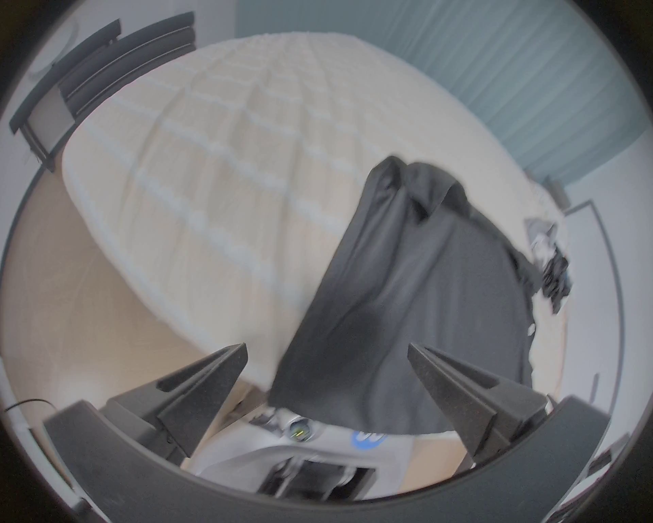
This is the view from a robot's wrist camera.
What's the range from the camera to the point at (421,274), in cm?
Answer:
18.4
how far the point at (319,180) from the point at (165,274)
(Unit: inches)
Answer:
7.0
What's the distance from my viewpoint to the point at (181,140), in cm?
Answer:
14.6
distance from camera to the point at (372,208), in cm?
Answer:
18.9
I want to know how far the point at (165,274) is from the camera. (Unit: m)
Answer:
0.120
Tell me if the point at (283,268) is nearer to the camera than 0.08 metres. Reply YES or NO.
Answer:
NO
